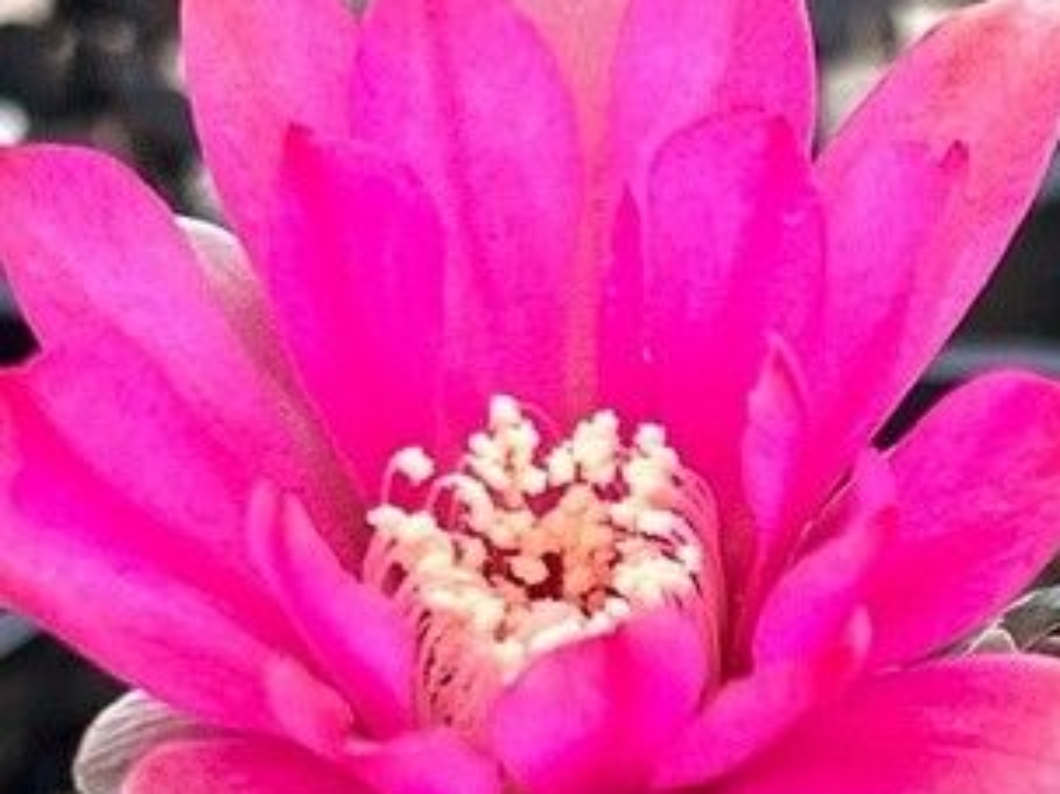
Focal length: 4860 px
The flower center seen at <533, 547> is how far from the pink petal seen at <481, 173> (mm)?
14

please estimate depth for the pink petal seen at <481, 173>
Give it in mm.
178

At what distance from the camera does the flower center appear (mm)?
178

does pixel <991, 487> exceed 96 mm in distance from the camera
Yes

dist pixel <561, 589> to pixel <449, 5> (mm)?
22

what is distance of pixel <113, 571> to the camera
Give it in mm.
166

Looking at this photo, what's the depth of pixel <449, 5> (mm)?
175

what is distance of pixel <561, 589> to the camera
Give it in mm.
181

